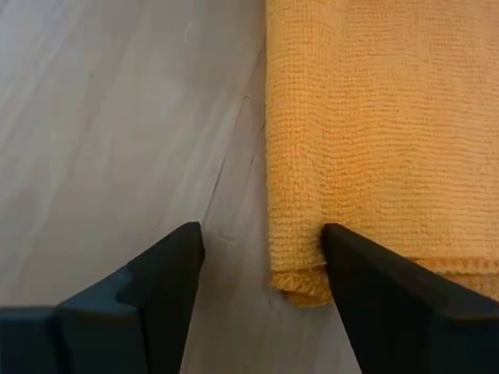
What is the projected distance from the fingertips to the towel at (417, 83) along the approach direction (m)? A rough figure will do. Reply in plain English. The approach-axis offset between the TCP and the towel at (417, 83) is 0.03 m.
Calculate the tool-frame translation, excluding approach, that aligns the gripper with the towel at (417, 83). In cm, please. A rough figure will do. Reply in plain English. In the end effector's frame, pointing the fingers straight at the towel at (417, 83) calls for a shift of 5 cm right and 5 cm up.
